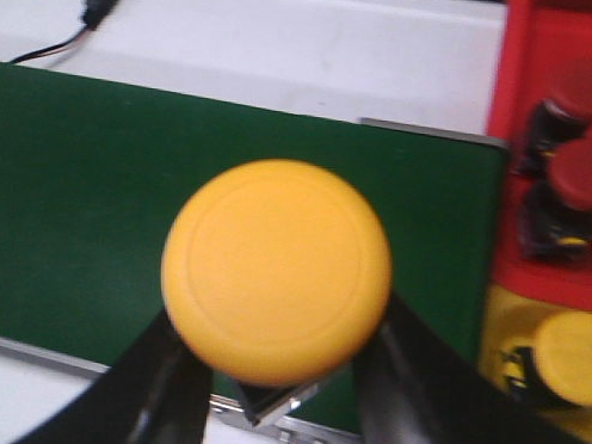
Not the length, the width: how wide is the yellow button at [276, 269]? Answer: 1.3 inches
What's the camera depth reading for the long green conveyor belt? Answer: 12.3 inches
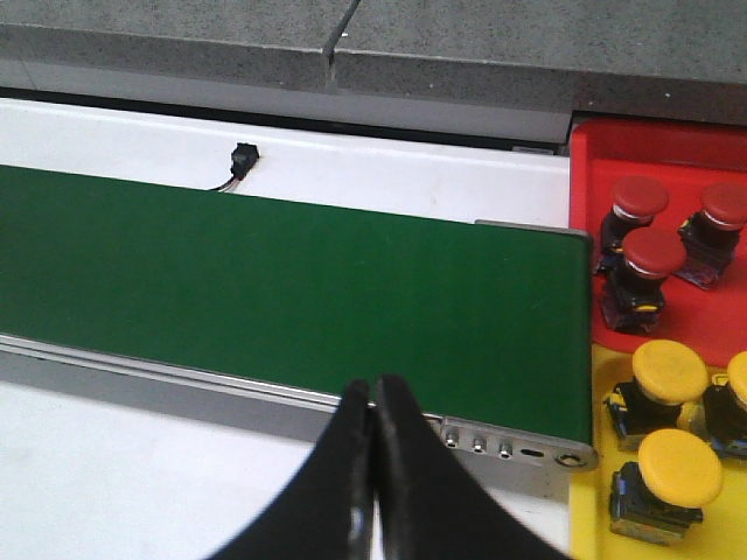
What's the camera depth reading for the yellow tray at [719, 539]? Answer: 12.7 inches
